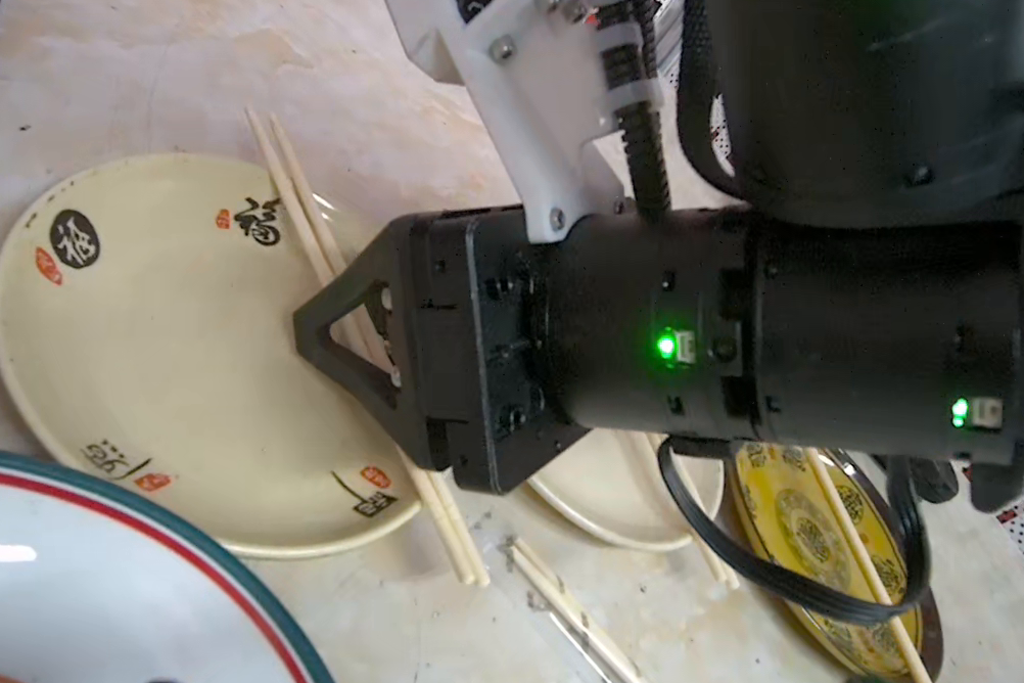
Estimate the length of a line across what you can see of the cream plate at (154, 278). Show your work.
Real span ≈ 13.4 cm
Opposite edges: (86, 170), (266, 557)
Span in the image = √((266 − 86)² + (557 − 170)²) = 427 px
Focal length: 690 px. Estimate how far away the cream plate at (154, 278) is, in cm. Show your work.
Distance = focal length × real span ÷ span in the image = 690 × 13.4 ÷ 427 = 21.7 cm
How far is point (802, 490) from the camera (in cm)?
39.3
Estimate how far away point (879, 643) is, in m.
0.34
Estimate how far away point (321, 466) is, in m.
0.22
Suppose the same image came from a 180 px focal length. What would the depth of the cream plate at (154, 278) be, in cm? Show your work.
Distance = focal length × real span ÷ span in the image = 180 × 13.4 ÷ 427 = 5.6 cm
